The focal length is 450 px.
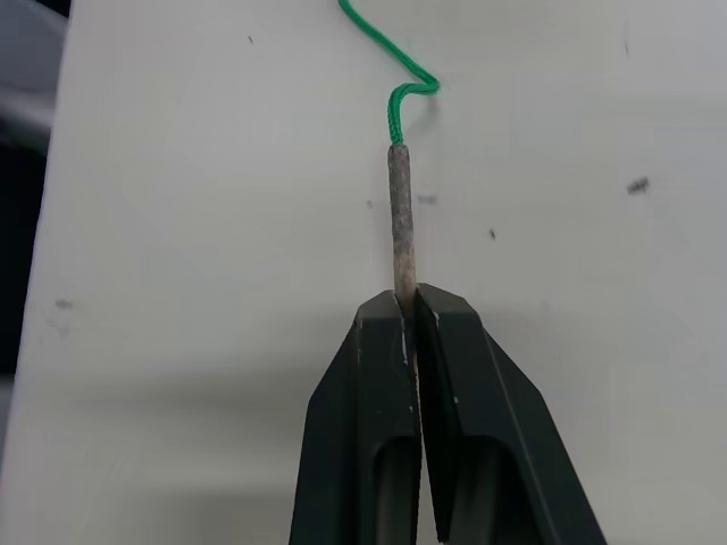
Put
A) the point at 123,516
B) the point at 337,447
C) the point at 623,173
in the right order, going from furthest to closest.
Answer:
the point at 623,173
the point at 123,516
the point at 337,447

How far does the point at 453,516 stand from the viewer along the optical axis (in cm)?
6.5

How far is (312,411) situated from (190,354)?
5.5 centimetres

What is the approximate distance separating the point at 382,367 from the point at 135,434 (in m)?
0.07

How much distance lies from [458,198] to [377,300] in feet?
0.15

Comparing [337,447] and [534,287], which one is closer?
[337,447]

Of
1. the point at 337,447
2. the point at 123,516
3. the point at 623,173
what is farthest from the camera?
the point at 623,173

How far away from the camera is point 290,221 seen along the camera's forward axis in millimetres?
117

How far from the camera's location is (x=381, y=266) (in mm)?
114

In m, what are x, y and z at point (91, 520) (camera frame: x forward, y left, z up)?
(0.099, 0.061, -0.056)

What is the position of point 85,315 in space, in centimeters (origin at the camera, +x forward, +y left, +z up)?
(11.1, 7.0, -1.2)

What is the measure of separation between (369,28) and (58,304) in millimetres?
115

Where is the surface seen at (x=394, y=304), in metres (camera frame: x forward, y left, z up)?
(0.085, -0.006, -0.007)

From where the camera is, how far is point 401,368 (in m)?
0.07

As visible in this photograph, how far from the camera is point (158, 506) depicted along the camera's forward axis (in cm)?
9.8

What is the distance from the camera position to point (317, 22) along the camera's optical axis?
13.3cm

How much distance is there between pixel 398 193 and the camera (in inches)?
4.53

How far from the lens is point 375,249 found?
115 millimetres

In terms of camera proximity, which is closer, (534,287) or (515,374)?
(515,374)

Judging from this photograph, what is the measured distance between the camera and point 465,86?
13.0cm

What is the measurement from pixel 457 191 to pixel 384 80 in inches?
1.56

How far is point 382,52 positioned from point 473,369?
0.10m
